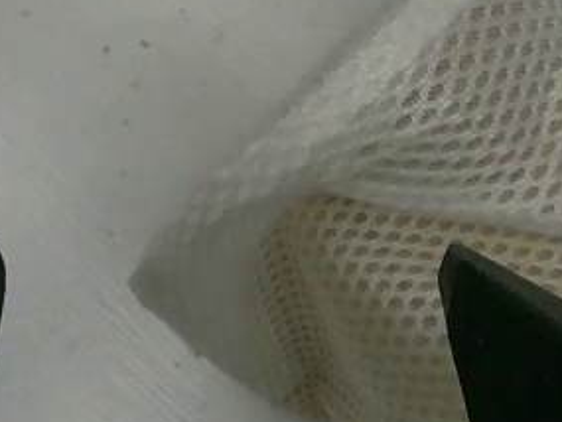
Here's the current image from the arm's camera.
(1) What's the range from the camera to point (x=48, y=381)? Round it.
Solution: 30 cm.
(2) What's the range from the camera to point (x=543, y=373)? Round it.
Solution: 10 cm.
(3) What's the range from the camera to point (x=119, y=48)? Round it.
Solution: 30 cm.
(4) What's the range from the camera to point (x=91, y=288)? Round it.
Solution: 30 cm.
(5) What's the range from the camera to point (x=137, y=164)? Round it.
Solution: 30 cm.
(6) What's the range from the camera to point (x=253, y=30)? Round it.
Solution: 31 cm.
